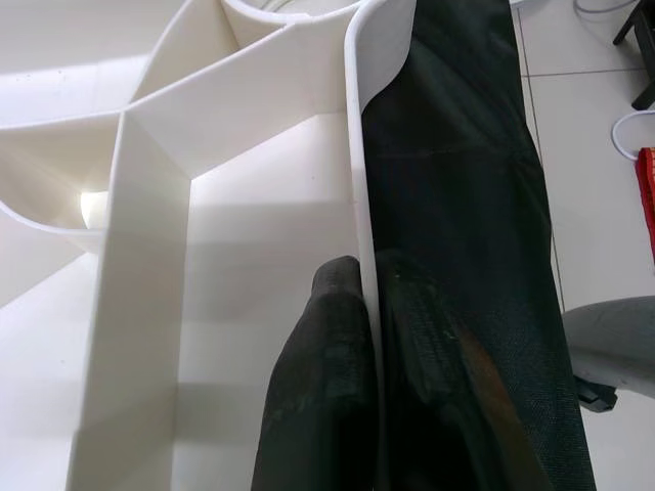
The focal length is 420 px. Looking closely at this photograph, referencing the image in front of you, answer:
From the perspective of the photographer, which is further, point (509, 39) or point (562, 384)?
point (509, 39)

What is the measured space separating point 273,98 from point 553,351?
111 mm

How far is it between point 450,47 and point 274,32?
6.1 cm

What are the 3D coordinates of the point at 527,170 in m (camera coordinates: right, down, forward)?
(0.059, -0.022, 0.124)

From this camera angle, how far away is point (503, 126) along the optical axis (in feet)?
0.434

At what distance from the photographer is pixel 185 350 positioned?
0.136 metres

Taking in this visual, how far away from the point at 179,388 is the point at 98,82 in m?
0.145

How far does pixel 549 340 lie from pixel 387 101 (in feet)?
0.283

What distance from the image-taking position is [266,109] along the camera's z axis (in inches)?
5.48

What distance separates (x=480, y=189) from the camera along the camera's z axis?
0.126m

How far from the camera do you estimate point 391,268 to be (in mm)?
73

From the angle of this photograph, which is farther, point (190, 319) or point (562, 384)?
point (190, 319)

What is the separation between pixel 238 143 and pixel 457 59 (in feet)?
0.263

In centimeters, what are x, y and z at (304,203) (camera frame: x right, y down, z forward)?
(-0.9, -1.3, 13.8)

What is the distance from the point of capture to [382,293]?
71 millimetres

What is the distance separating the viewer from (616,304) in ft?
1.316

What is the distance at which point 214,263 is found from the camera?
0.147 m

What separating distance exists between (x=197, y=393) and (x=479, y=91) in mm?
133

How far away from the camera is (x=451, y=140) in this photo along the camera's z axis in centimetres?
13.3

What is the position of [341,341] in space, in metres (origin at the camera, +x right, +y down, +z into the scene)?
(0.002, 0.016, 0.068)
